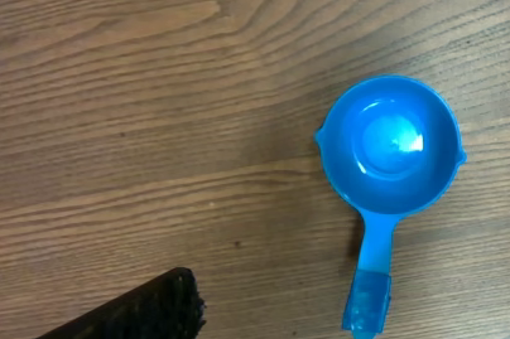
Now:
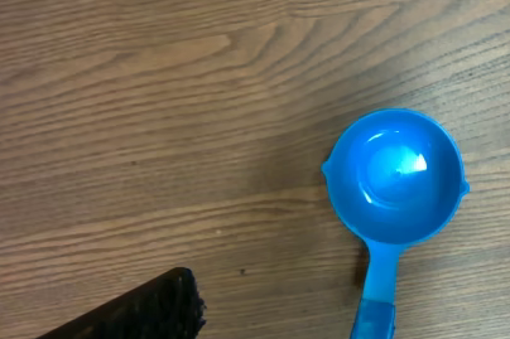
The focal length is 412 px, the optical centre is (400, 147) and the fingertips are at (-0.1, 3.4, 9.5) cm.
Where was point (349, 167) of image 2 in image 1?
[343, 137]
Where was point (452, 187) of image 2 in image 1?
[448, 157]
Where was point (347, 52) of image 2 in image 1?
[341, 18]
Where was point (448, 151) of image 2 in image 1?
[445, 121]
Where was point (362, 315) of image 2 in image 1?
[358, 286]
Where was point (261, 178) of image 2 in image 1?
[255, 149]
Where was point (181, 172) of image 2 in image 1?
[172, 143]
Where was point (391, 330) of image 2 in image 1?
[387, 301]
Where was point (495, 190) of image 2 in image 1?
[492, 161]
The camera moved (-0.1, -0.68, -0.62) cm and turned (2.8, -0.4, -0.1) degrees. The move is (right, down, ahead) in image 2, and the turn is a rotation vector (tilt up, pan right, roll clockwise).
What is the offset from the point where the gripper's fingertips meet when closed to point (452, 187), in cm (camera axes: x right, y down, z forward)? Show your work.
Match in image 1: (448, 157)
Lens distortion: small, but there's too little parallax to triangulate reliably
Depth by eye ~ 27.4 cm
Right of the camera = (x - centre x) * depth / focal length = (452 - 400) * 27.4 / 412 = 3.5 cm
Down from the camera = (y - centre y) * depth / focal length = (187 - 147) * 27.4 / 412 = 2.7 cm
Offset = (right, down, depth) - fingertips = (3.5, 2.7, 27.4) - (-0.1, 3.4, 9.5) = (3.6, -0.7, 17.9) cm
Between the fingers? no
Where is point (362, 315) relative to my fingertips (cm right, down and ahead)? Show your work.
Match in image 1: (358, 286)
Lens distortion: small
Without the rotation = (358, 286) rotated by (-2.8, 0.4, 0.1) degrees = (360, 309)
Parallax in y = 309 - 315 = -6 px, too small to triangulate
Depth by eye ~ 25.7 cm
Right of the camera = (x - centre x) * depth / focal length = (362 - 400) * 25.7 / 412 = -2.4 cm
Down from the camera = (y - centre y) * depth / focal length = (315 - 147) * 25.7 / 412 = 10.5 cm
Offset = (right, down, depth) - fingertips = (-2.4, 10.5, 25.7) - (-0.1, 3.4, 9.5) = (-2.3, 7.1, 16.2) cm
Between the fingers? no
